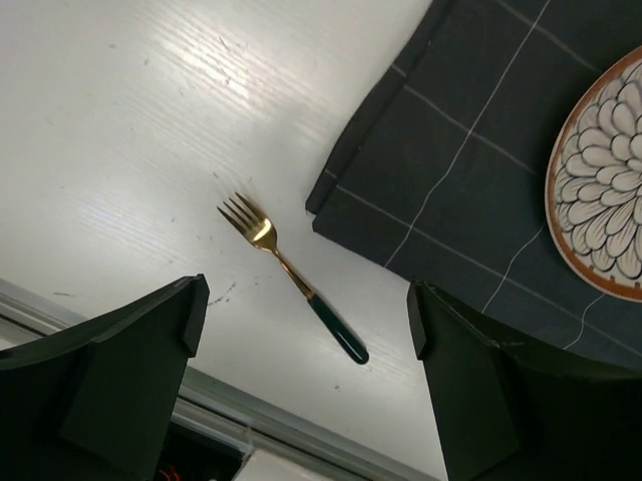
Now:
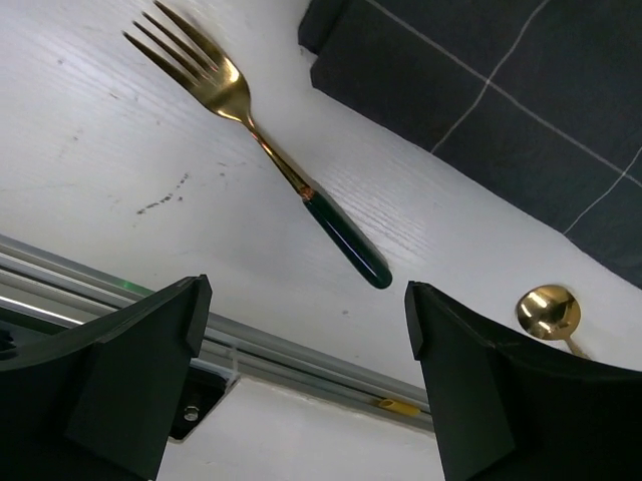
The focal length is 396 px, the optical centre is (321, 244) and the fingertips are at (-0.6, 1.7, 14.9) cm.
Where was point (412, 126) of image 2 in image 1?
[371, 252]
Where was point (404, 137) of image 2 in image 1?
[367, 258]
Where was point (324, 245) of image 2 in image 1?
[321, 332]
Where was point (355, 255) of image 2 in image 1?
[342, 338]
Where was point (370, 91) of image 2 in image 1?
[345, 233]
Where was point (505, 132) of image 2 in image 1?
[426, 254]
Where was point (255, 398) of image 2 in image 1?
[266, 472]
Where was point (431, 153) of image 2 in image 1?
[385, 267]
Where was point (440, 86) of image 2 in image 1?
[385, 230]
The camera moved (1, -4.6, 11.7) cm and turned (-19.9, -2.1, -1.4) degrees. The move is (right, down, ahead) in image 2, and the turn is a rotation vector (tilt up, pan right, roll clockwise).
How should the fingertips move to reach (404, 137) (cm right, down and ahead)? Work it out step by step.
Match in image 1: (367, 258)
Lens distortion: small, but the shift is too small to rely on once the turn is undone
Depth ≈ 19.0 cm
Right of the camera = (x - centre x) * depth / focal length = (404 - 321) * 19.0 / 396 = 4.0 cm
Down from the camera = (y - centre y) * depth / focal length = (137 - 244) * 19.0 / 396 = -5.1 cm
Offset = (right, down, depth) - fingertips = (4.0, -5.1, 19.0) - (-0.6, 1.7, 14.9) = (4.6, -6.8, 4.1) cm
Would the fingertips close on that exact spot? no
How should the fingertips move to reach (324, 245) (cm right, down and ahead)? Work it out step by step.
Match in image 1: (321, 332)
Lens distortion: small
Without the rotation = (321, 332) rotated by (19.9, 2.1, 1.4) degrees = (335, 193)
Shift in y = 193 - 245 = -52 px
Pixels from centre = 193 - 244 = -51 px
Depth = (focal length * move down - pixels from centre * move ahead) / shift = (396 * (-4.6) - (-51) * 11.7) / (-52) = (-1821.6 - (-596.7)) / (-52) = -1224.9 / (-52) = 23.6 cm
Right of the camera = (x - centre x) * depth / focal length = (324 - 321) * 23.6 / 396 = 0.2 cm
Down from the camera = (y - centre y) * depth / focal length = (245 - 244) * 23.6 / 396 = 0.1 cm
Offset = (right, down, depth) - fingertips = (0.2, 0.1, 23.6) - (-0.6, 1.7, 14.9) = (0.8, -1.6, 8.7) cm
Would the fingertips close on that exact spot? no
